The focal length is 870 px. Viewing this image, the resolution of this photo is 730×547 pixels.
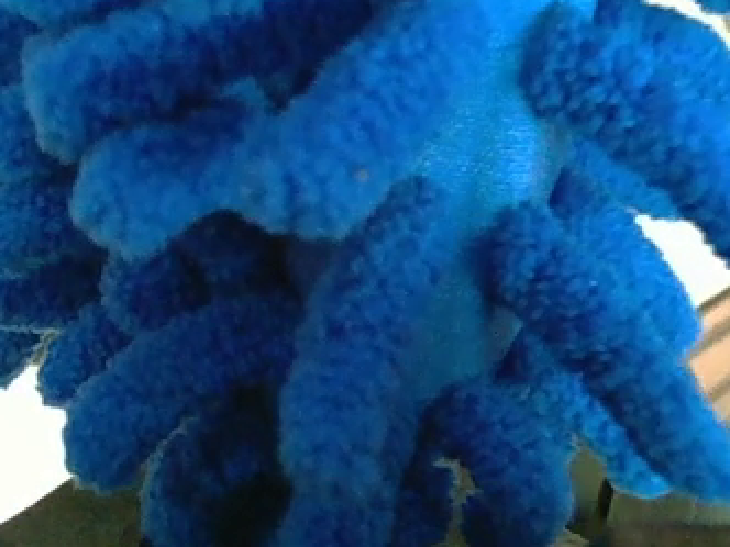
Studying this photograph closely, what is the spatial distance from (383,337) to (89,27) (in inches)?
1.37

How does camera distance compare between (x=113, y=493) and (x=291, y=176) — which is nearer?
(x=291, y=176)

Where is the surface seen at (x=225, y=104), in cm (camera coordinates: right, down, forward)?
(-1.1, -1.4, 7.0)

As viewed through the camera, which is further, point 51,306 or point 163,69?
point 51,306

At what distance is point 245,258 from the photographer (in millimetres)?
77

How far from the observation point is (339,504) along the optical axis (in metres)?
0.072

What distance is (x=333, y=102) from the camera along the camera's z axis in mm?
62

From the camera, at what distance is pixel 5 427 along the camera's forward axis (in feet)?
1.239

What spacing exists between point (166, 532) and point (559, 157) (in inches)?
2.01

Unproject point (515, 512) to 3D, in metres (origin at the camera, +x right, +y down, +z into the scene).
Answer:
(0.013, 0.021, 0.078)

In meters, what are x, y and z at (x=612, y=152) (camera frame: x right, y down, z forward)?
(0.021, -0.010, 0.075)

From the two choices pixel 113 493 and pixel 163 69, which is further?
pixel 113 493

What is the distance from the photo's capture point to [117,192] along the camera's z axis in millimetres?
66

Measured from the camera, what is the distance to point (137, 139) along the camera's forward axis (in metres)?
0.068

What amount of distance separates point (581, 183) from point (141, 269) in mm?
43

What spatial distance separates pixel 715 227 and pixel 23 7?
60 mm

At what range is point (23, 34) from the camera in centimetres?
7.6

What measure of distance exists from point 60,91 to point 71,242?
19mm

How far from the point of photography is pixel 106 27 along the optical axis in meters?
0.068

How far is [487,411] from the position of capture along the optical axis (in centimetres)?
7.9

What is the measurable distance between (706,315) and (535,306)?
0.491 metres
